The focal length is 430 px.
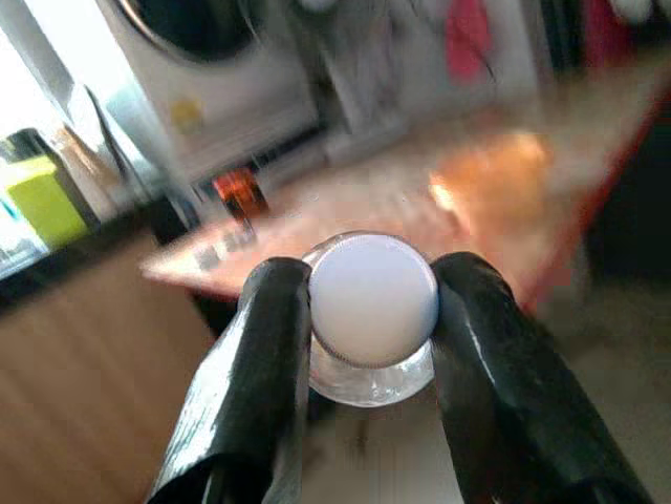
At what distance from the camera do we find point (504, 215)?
417 mm

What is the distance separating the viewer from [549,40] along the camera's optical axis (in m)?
1.046

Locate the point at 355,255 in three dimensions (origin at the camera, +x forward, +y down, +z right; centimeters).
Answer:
(9.4, 0.1, 0.4)

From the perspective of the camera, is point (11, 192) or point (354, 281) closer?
point (354, 281)

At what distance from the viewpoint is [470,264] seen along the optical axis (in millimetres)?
91

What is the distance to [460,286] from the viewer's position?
8.4 cm

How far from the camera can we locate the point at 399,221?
0.569 metres

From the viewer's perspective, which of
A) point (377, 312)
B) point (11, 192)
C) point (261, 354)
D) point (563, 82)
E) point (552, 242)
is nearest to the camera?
point (261, 354)

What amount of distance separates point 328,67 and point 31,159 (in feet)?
2.836

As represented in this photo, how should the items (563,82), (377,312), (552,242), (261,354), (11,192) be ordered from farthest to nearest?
(11,192)
(563,82)
(552,242)
(377,312)
(261,354)

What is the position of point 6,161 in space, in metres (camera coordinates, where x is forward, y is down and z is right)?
(1.165, -0.248, -0.911)

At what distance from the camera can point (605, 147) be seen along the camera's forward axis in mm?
508

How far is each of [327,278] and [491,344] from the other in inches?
1.49

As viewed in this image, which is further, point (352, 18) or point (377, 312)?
point (352, 18)

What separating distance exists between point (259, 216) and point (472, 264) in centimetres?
84.4

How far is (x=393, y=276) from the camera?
9.2cm

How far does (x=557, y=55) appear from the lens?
1053mm

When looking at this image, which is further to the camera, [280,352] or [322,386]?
[322,386]

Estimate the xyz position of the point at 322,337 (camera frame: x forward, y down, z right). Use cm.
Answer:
(9.1, 1.9, -0.3)

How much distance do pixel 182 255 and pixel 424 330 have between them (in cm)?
90.4

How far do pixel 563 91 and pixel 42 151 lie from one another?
4.291ft

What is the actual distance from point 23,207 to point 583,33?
1.458 meters

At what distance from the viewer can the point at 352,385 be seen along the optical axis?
10.8 centimetres
